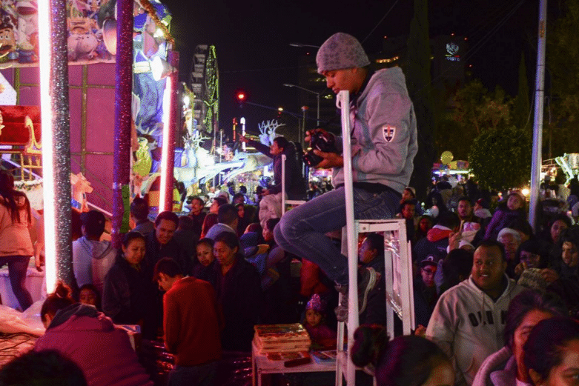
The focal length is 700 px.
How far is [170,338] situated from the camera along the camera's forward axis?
19.8 ft

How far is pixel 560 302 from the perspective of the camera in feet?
12.1

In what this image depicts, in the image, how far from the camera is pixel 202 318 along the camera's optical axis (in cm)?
602

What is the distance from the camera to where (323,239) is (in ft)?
13.8

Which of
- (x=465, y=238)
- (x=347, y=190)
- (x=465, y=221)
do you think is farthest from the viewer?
(x=465, y=221)

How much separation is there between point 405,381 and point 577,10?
152ft

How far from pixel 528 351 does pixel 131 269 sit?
4831 millimetres

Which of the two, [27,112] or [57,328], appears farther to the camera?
[27,112]

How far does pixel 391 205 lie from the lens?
4.29m

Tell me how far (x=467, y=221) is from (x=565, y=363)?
920cm

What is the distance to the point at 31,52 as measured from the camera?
19185 mm

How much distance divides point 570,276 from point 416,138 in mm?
2488

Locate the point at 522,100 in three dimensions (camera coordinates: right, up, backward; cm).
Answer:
(1976, 791, -6090)

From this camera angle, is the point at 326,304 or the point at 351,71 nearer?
the point at 351,71

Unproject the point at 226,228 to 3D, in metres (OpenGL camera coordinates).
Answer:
(-0.66, -0.37, -7.25)

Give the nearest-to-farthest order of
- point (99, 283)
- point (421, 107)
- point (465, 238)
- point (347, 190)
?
point (347, 190) < point (99, 283) < point (465, 238) < point (421, 107)

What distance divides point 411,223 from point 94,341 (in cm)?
653

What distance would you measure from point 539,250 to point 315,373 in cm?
265

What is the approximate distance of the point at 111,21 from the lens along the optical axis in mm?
11644

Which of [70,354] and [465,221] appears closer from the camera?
[70,354]

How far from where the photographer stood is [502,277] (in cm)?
464

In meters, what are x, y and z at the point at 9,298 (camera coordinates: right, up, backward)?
(-3.80, -1.43, -9.31)

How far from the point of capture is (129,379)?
420 cm
